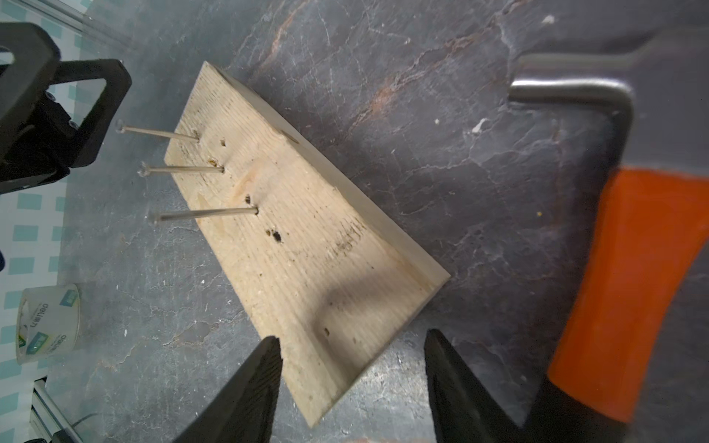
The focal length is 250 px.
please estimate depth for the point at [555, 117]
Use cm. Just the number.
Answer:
10.3
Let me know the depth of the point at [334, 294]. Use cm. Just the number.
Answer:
10.7
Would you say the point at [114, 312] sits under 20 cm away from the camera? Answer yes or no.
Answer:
no
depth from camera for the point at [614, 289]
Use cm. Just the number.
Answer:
8.0
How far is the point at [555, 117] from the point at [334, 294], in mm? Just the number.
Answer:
116
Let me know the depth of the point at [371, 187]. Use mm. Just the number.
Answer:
145
